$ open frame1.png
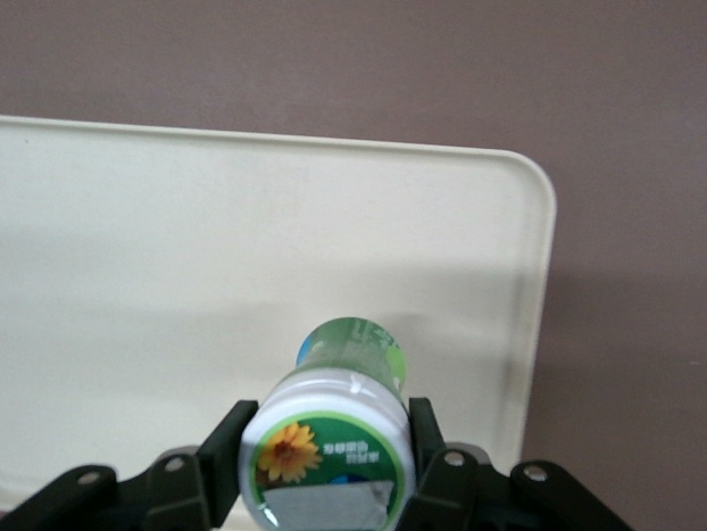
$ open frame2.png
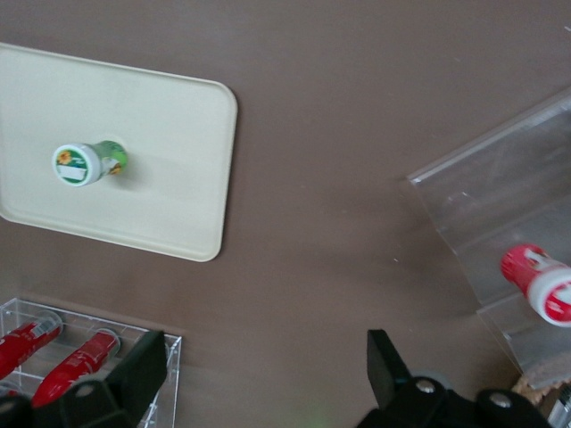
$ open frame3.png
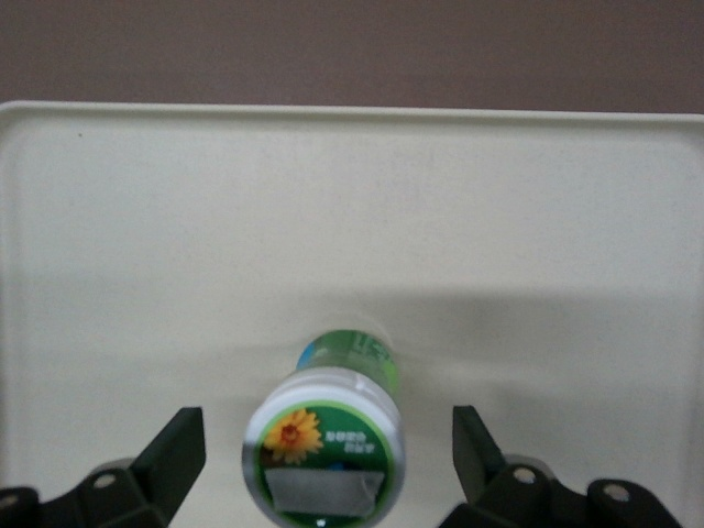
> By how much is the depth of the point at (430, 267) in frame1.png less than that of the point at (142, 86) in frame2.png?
7.9 inches.
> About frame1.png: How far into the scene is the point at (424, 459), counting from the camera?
About 4.4 inches.
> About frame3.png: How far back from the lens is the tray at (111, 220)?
About 8.7 inches.
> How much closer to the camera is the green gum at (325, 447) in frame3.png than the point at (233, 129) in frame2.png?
13.3 inches.
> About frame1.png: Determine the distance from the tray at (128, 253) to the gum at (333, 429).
About 8.6 inches.
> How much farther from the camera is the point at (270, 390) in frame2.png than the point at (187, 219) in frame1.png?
12.9 inches.
